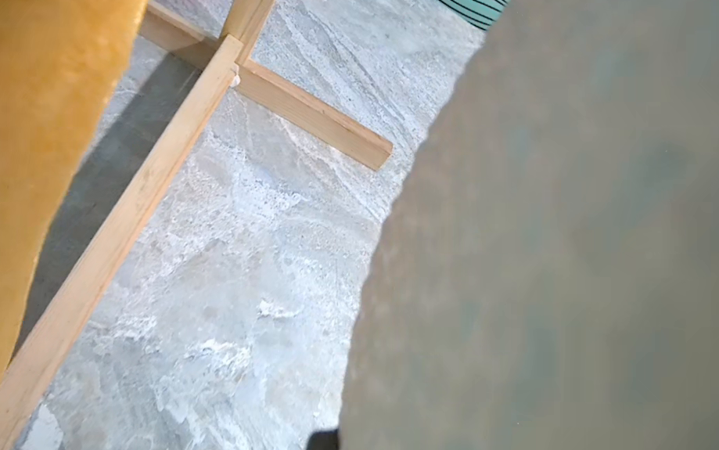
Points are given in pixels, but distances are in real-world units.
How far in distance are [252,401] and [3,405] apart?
11.3cm

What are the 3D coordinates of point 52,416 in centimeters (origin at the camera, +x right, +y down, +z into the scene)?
(-13.1, 7.5, 23.3)

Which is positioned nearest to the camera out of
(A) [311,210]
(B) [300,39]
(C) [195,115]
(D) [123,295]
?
(D) [123,295]

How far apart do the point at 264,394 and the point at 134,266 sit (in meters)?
0.093

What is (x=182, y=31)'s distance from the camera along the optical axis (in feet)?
1.161

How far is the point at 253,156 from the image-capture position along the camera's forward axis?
0.357 m

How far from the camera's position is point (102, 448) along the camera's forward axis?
0.238m

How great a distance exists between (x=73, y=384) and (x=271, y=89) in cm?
21.6

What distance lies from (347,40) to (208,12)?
13.6 cm

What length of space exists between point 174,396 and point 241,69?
0.206 metres

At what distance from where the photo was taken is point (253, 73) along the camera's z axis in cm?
36.6

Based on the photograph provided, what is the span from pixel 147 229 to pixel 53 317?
0.085m

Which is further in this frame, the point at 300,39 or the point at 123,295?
the point at 300,39

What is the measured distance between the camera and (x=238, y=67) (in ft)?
1.169

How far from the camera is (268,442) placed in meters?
0.274

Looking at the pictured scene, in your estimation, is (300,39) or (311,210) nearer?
(311,210)

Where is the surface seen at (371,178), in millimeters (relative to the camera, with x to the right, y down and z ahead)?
(8, -35, 404)

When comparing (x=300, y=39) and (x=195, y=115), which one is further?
(x=300, y=39)

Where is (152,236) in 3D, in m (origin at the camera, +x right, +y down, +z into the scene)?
(-0.115, 0.005, 0.293)

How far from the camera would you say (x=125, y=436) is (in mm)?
244

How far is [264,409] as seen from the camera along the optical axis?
0.921 feet

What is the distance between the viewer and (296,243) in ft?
1.114

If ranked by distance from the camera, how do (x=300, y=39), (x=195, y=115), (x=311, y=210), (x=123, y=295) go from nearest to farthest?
(x=123, y=295)
(x=195, y=115)
(x=311, y=210)
(x=300, y=39)
